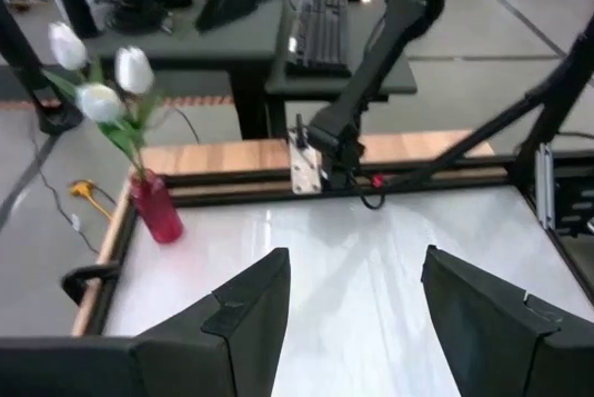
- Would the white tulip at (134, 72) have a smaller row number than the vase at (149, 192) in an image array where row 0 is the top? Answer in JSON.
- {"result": "yes"}
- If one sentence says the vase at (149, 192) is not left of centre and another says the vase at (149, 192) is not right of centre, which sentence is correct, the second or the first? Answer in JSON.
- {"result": "the second"}
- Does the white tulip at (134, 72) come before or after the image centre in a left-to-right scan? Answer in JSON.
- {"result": "before"}
